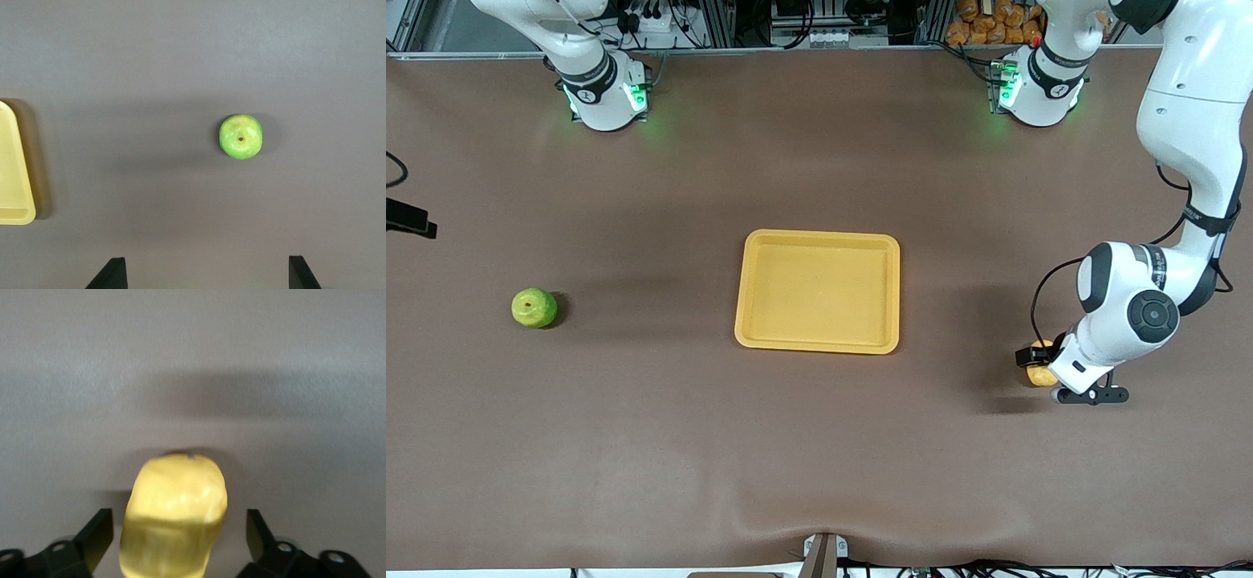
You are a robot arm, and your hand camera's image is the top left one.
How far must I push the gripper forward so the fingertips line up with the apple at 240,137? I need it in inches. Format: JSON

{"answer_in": 13}

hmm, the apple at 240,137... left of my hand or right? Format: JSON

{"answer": "right"}

